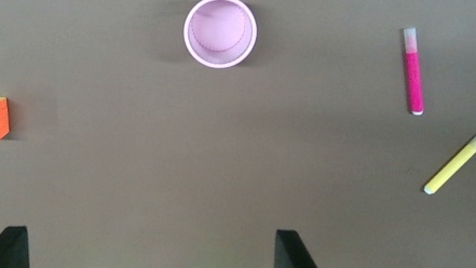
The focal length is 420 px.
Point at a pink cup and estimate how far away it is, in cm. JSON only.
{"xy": [219, 25], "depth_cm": 60.2}
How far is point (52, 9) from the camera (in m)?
0.622
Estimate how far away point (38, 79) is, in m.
0.651
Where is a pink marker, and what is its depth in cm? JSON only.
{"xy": [410, 36], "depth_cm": 59.1}
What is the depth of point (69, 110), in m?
0.661
